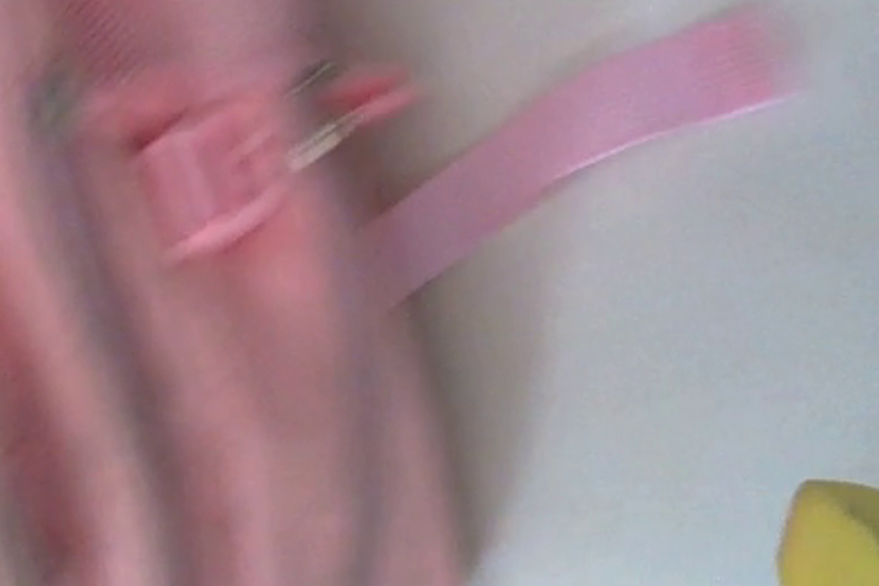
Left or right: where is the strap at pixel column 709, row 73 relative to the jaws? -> right
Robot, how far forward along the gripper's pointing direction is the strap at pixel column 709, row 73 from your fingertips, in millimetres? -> 156 mm
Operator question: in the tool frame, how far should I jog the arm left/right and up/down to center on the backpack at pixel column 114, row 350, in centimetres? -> 5.7 cm left, 6.2 cm down
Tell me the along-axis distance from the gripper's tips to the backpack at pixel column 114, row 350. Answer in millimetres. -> 116 mm
